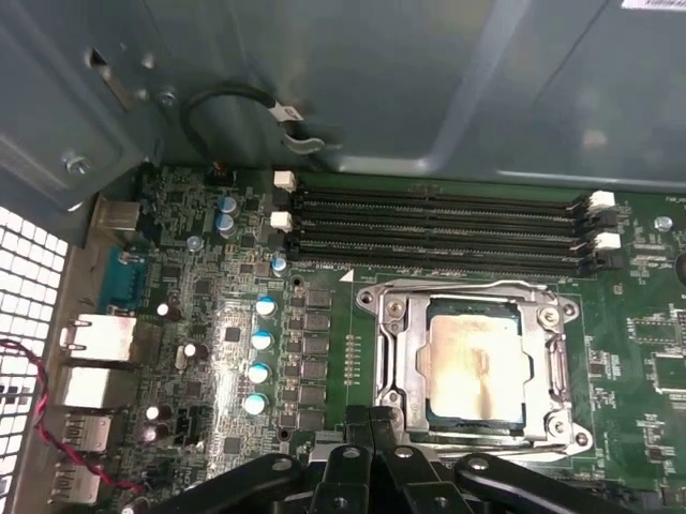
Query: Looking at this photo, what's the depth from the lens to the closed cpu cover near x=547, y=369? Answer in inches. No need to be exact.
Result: about 7in
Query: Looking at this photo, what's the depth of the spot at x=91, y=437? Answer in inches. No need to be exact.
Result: about 6in
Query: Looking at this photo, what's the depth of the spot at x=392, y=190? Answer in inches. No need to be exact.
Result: about 8in
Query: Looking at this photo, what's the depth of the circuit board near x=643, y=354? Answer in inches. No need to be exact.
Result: about 8in
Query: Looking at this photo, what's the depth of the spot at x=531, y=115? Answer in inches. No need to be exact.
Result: about 6in
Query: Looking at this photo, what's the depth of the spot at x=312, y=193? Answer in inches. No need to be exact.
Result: about 8in
